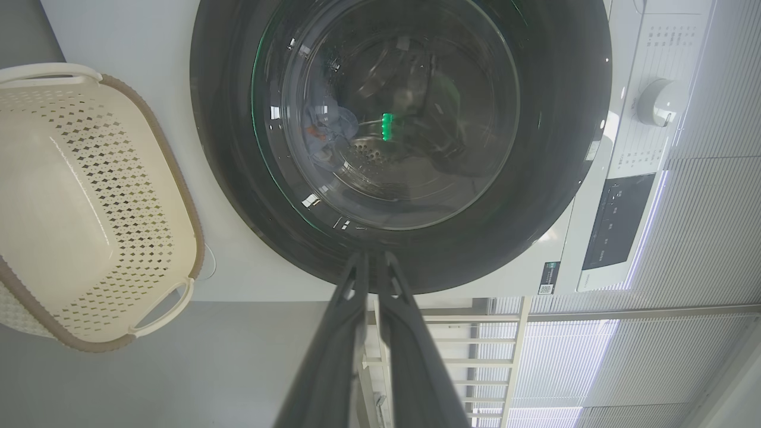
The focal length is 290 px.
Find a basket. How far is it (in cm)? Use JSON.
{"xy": [101, 239], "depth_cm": 44.4}
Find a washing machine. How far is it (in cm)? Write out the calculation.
Location: (442, 131)
Edge pixels: (203, 150), (667, 150)
Size in the image = 667 - 203 = 464 px
Physical size ≈ 65.0 cm
Depth = focal length × physical size / size in the image = 290 × 65.0 / 464 = 40.6 cm
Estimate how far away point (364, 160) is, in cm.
44.4
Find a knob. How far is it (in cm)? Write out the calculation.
Location: (662, 103)
Edge pixels: (658, 126), (665, 79)
Size in the image = √((665 - 658)² + (126 - 79)²) = 48 px
Physical size ≈ 5.9 cm
Depth = focal length × physical size / size in the image = 290 × 5.9 / 48 = 35.6 cm
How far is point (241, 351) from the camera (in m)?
0.82
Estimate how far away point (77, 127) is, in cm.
39.0
